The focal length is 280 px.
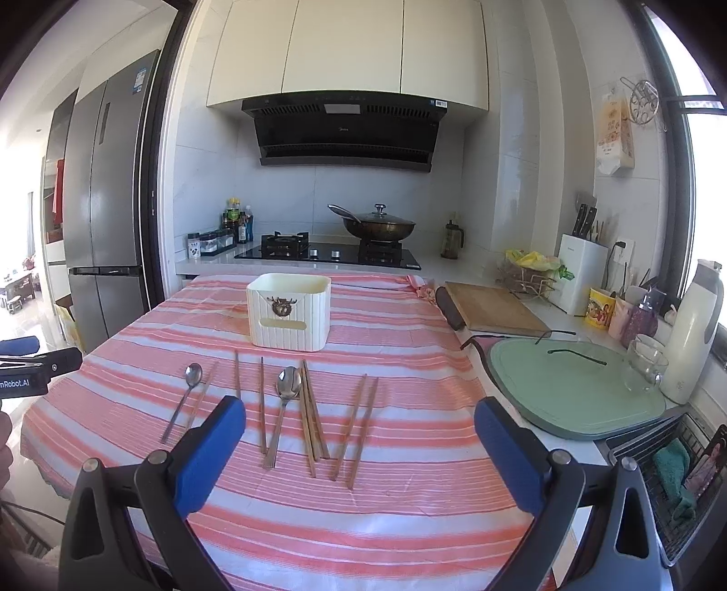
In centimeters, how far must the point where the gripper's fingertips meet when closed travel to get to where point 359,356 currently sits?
42.5

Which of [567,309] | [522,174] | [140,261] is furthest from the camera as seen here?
[140,261]

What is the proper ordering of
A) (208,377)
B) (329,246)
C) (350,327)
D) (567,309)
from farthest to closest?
(329,246) > (567,309) > (350,327) > (208,377)

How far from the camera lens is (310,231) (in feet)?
4.841

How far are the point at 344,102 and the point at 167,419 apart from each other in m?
1.210

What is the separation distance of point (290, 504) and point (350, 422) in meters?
0.156

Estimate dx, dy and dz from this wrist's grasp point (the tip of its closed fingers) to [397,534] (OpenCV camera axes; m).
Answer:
(0.039, 0.191, 0.092)

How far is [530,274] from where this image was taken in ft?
2.647

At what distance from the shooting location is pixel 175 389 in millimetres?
393

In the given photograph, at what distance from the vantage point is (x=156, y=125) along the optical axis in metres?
0.670

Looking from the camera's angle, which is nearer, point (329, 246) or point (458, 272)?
point (458, 272)

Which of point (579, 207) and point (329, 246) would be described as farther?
point (329, 246)

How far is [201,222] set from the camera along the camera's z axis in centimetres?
112.2

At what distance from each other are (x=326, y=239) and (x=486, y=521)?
1.454 metres

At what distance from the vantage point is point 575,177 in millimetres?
672

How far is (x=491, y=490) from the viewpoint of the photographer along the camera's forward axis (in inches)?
10.34

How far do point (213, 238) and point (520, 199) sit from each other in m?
1.297

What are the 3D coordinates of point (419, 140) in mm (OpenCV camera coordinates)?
(284, -822, 1113)

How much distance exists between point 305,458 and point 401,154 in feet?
4.379

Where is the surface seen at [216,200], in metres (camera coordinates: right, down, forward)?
(-0.731, -0.588, 1.220)

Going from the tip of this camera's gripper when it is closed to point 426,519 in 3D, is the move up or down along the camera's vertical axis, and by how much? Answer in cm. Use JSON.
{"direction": "down", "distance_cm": 18.6}

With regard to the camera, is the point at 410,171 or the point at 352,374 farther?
the point at 410,171

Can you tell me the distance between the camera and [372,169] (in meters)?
1.331

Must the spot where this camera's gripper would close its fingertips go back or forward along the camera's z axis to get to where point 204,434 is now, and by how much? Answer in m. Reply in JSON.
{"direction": "back", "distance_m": 0.048}

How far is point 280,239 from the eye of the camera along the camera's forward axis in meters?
1.210

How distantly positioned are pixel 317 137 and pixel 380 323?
39.94 inches

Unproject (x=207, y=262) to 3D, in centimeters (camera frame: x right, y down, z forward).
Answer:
(-59.6, -20.3, 97.5)
